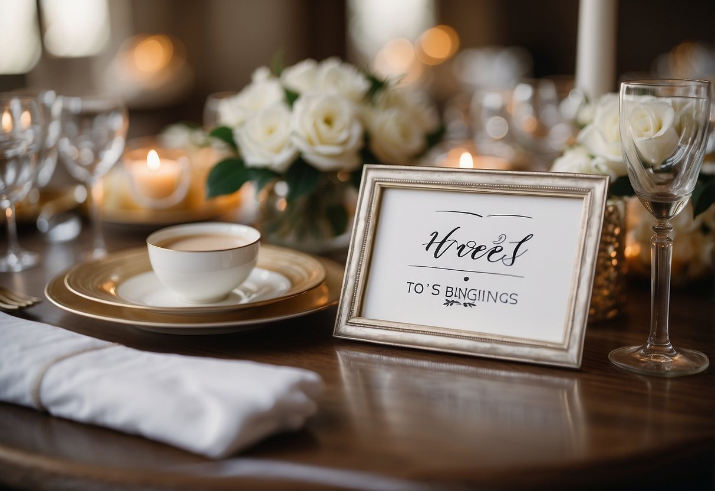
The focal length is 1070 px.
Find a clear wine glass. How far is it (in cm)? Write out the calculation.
Pixel: (93, 148)
Edge pixels: (91, 95), (93, 257)
Size in the image = sqrt((93 - 91)^2 + (257 - 95)^2) = 162 px
Physical size: about 18.8 cm
Distance = focal length * physical size / size in the image = 1070 * 18.8 / 162 = 124.2 cm
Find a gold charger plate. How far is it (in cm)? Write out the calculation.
Pixel: (204, 320)
Edge pixels: (56, 305), (336, 300)
Size in the image = sqrt((336 - 56)^2 + (305 - 300)^2) = 280 px
Physical size: about 24.7 cm
Distance = focal length * physical size / size in the image = 1070 * 24.7 / 280 = 94.4 cm
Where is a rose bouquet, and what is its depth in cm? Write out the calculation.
Pixel: (316, 141)
Edge pixels: (208, 185), (425, 98)
Size in the image = sqrt((425 - 208)^2 + (185 - 98)^2) = 234 px
Physical size: about 25.4 cm
Distance = focal length * physical size / size in the image = 1070 * 25.4 / 234 = 116.1 cm
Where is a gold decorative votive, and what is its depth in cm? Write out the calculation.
Pixel: (610, 265)
Edge pixels: (604, 320), (617, 198)
Size in the image = sqrt((617 - 604)^2 + (320 - 198)^2) = 123 px
Physical size: about 11.2 cm
Distance = focal length * physical size / size in the image = 1070 * 11.2 / 123 = 97.4 cm
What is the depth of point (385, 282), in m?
0.93
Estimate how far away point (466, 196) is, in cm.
92.3
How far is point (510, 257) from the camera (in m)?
0.90
